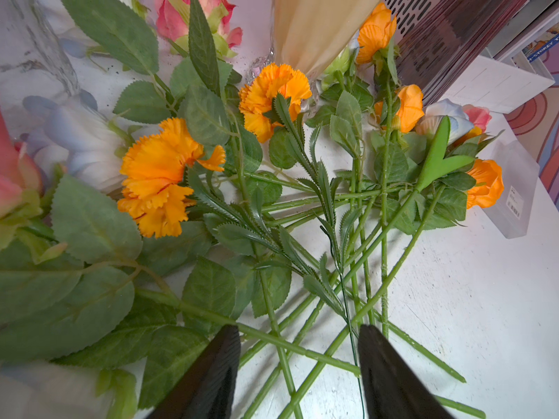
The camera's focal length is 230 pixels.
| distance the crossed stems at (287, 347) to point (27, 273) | 146 mm |
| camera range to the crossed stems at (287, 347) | 167 mm |
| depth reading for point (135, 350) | 130 mm |
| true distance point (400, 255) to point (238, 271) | 191 mm |
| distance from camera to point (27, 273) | 117 mm |
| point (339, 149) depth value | 288 mm |
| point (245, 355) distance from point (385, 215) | 187 mm |
